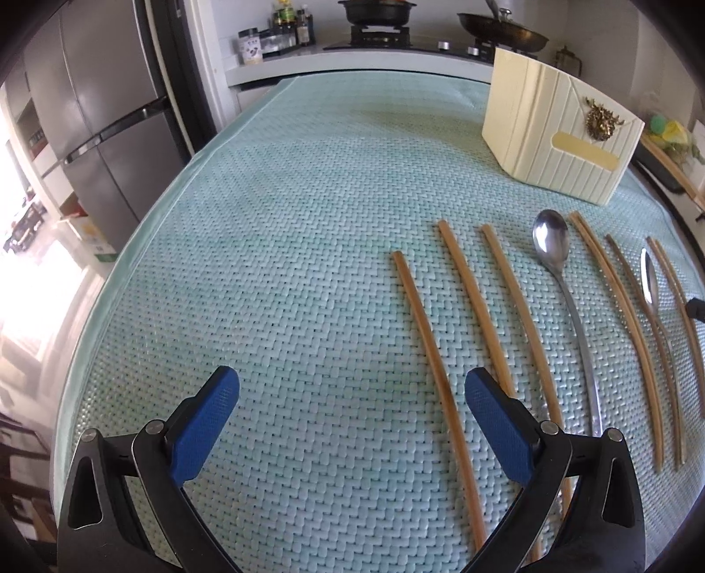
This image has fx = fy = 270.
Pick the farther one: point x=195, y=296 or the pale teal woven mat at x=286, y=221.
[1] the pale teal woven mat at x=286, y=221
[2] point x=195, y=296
[1] the pale teal woven mat at x=286, y=221

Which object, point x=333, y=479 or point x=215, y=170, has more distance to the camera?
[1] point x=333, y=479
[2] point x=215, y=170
[2] point x=215, y=170

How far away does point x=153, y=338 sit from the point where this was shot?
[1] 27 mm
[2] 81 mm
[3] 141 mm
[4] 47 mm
[3] 141 mm

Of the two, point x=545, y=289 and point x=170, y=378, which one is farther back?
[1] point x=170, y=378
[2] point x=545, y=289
[2] point x=545, y=289

